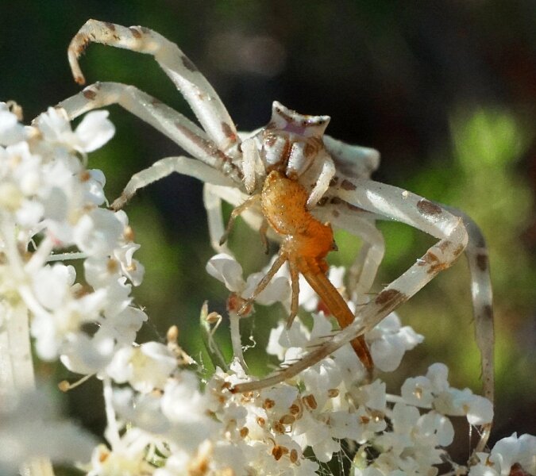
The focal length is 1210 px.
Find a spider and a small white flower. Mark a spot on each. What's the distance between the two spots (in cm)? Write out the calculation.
Spider: pixel (299, 166), depth ≈ 4.5 cm
Small white flower: pixel (248, 287), depth ≈ 4.2 cm
Offset across the image ≈ 0.5 cm
Depth offset = 4.5 - 4.2 = 0.3 cm
Straight-line distance = √(offset across the image² + depth offset²) = √(0.5² + 0.3²) = 0.6 cm
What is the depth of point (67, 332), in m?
0.031
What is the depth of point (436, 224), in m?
0.044
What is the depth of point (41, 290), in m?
0.031
